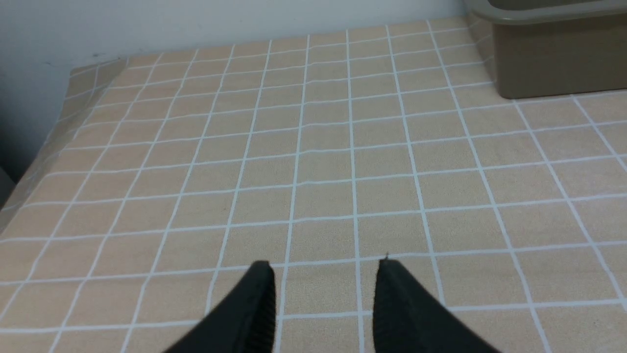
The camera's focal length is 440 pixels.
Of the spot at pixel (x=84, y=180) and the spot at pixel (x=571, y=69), the spot at pixel (x=571, y=69) is higher.
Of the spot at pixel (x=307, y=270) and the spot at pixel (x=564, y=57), the spot at pixel (x=307, y=270) is lower.
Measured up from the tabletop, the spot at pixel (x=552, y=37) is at 6.5 cm.
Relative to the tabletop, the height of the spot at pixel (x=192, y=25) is 2.6 cm.
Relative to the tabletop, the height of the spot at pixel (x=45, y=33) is 4.2 cm.
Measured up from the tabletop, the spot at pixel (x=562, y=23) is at 7.8 cm.
